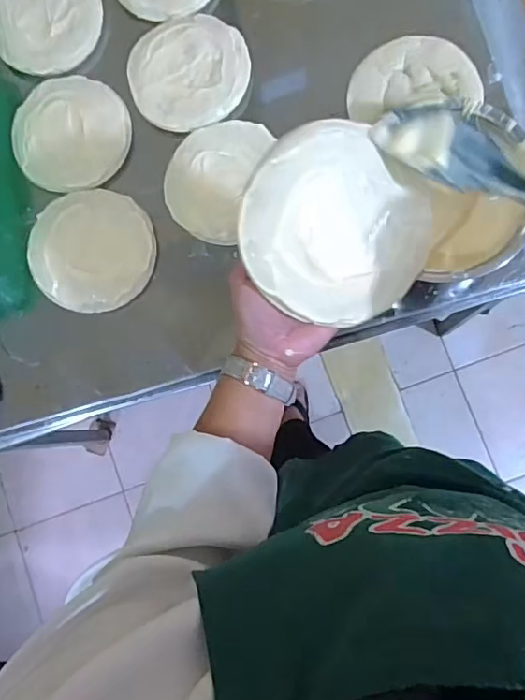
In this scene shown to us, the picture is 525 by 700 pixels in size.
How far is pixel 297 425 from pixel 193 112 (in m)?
0.818

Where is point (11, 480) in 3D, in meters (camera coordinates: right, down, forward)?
(-0.677, 0.356, 1.472)

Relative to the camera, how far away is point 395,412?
4.646ft

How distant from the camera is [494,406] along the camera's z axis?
138.5 cm

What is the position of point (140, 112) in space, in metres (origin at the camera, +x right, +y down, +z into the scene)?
(-0.151, -0.294, 0.695)

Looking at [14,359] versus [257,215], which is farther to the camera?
[14,359]

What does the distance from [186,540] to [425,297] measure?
397 millimetres

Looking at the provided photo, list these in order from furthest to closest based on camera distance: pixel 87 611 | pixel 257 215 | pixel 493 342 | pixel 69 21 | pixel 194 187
pixel 493 342, pixel 69 21, pixel 194 187, pixel 257 215, pixel 87 611

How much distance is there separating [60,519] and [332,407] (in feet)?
2.661

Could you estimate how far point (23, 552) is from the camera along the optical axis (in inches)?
58.21

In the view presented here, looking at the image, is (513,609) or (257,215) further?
(257,215)

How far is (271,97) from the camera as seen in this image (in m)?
1.068

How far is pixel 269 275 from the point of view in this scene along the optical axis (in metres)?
0.413

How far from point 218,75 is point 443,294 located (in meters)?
0.385

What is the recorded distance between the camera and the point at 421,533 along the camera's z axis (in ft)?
0.885

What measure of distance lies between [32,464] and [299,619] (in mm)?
1407

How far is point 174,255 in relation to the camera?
0.669m

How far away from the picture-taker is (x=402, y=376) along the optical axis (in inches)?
55.79

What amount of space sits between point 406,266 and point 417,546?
0.246 metres

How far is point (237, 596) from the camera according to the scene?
0.244 m

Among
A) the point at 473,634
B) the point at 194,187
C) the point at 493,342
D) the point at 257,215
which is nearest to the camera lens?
the point at 473,634

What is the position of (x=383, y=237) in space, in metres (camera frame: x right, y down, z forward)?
(0.093, -0.086, 0.419)

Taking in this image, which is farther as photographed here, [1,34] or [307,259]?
[1,34]
